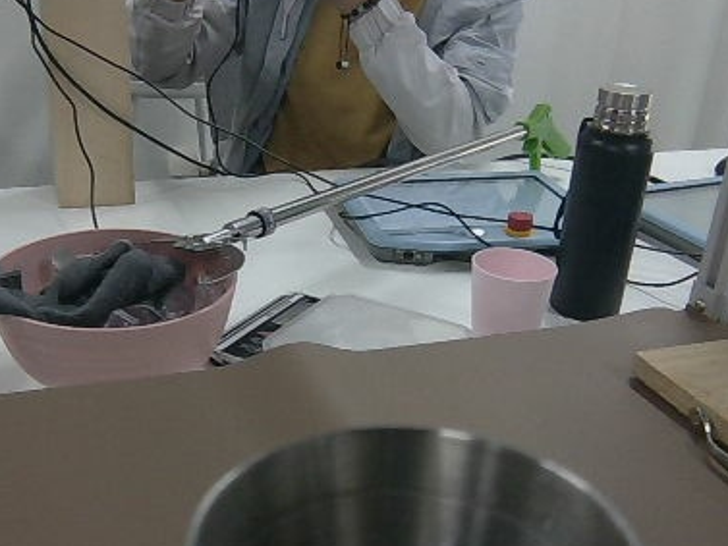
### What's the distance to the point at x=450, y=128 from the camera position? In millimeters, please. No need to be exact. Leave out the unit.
1279

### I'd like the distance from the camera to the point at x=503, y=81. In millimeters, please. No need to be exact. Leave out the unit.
1331

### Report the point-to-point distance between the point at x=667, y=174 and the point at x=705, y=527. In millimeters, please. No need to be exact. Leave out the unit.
1004

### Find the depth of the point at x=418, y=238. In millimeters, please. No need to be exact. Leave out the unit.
1017

